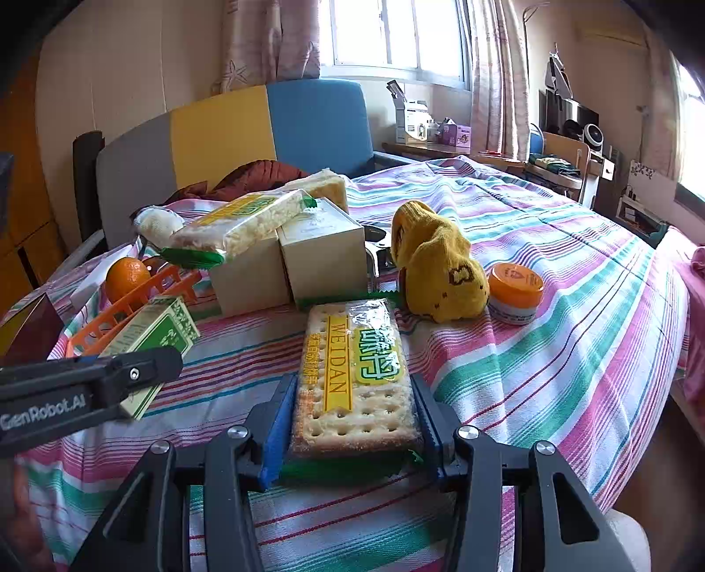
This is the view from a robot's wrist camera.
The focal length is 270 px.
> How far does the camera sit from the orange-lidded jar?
14.6 centimeters
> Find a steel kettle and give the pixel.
I can't tell, because I don't see any steel kettle.
